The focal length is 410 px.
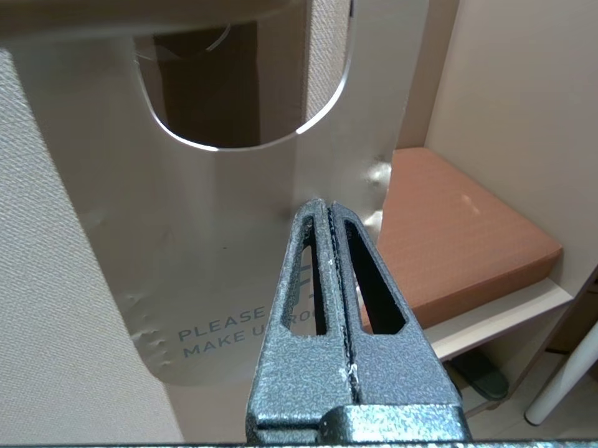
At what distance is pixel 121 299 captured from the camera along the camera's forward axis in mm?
127

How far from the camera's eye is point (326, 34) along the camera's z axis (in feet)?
0.526

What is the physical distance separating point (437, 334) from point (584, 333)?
0.674 m

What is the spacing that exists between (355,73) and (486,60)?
0.873m

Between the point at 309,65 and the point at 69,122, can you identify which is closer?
the point at 69,122

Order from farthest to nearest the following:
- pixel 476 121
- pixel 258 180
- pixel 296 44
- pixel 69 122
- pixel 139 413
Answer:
1. pixel 476 121
2. pixel 139 413
3. pixel 296 44
4. pixel 258 180
5. pixel 69 122

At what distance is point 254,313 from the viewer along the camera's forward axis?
0.501 feet

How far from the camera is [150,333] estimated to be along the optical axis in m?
0.141

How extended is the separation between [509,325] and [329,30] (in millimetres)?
727

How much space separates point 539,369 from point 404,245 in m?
0.719

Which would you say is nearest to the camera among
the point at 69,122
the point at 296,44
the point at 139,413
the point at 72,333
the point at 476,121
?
the point at 69,122

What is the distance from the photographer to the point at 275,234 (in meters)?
0.131

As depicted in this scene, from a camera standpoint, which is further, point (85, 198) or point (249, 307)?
point (249, 307)

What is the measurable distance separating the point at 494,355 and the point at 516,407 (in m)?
0.166

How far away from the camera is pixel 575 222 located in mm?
754

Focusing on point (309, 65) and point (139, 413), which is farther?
point (139, 413)

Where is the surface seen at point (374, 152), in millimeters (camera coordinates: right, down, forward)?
(23, -22, 127)

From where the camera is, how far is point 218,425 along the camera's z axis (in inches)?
11.83

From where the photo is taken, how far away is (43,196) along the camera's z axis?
148 mm

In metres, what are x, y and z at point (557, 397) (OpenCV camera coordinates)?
(0.591, 0.397, 0.926)

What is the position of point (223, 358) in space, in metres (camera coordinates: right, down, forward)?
(-0.031, 0.055, 0.164)

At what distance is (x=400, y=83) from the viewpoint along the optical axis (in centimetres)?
11.6

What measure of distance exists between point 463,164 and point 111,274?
0.964m
